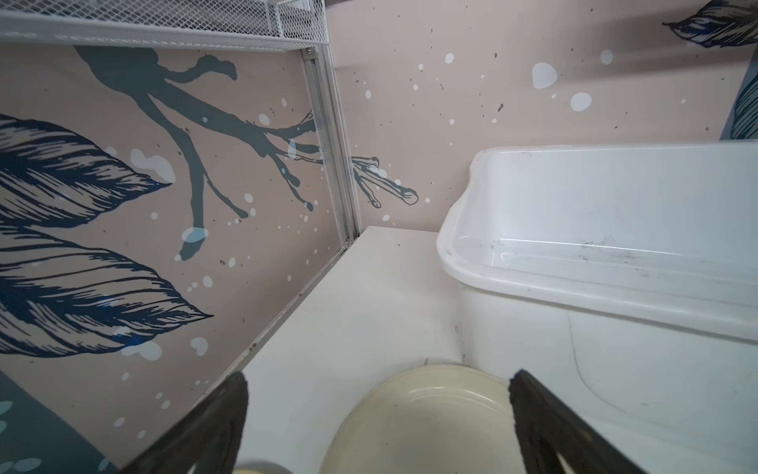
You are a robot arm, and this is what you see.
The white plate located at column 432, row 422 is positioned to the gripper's right.
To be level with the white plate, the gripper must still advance seventy-eight millimetres.
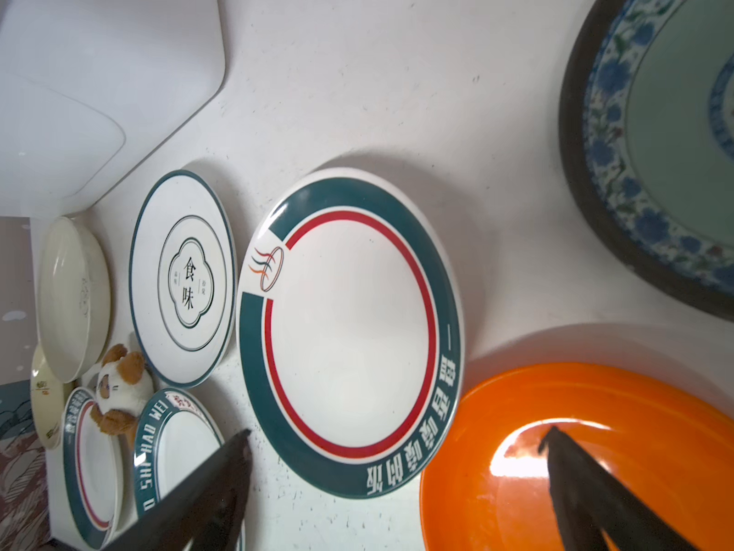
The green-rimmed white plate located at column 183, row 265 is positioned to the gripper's left.
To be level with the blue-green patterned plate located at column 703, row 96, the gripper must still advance seventy-one millimetres.
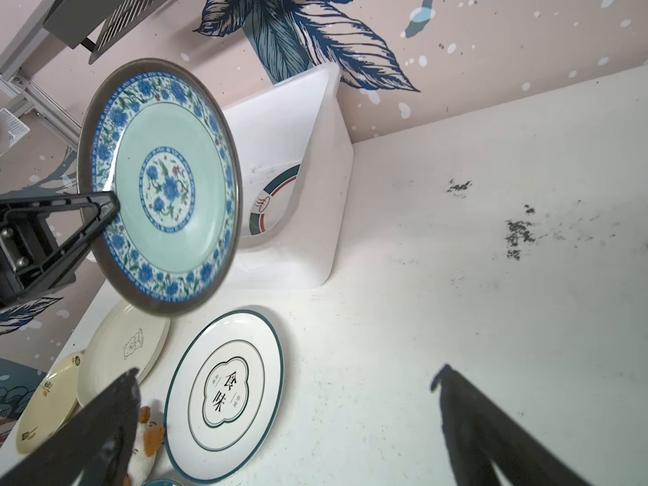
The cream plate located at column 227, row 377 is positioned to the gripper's left.
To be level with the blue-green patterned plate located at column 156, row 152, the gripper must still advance one hundred forty-six millimetres.
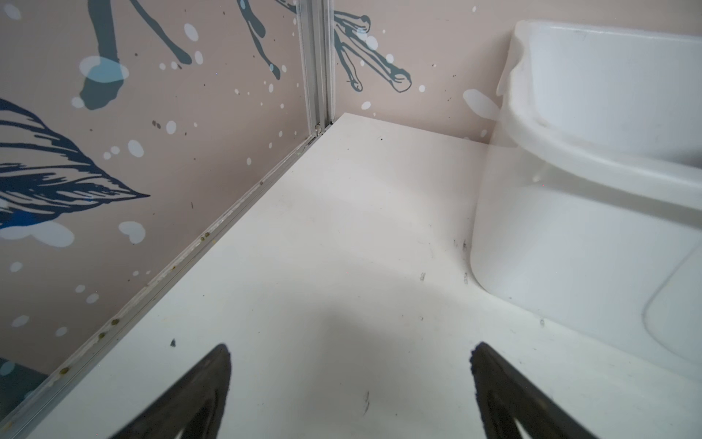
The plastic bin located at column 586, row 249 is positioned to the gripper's right.
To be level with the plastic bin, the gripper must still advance forty-seven millimetres.
